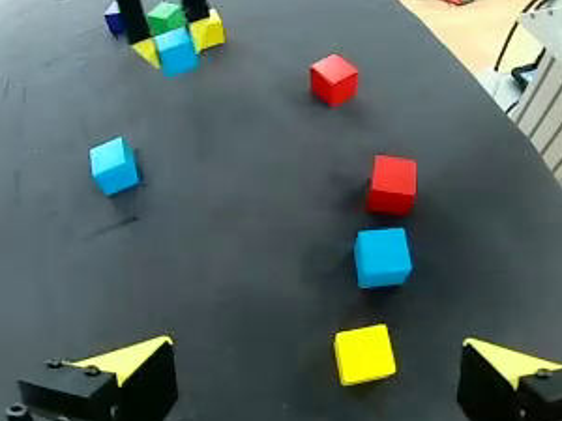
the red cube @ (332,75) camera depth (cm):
32
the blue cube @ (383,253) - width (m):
0.03
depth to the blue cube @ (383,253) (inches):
10
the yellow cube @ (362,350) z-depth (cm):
21
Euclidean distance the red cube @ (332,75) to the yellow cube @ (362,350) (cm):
22
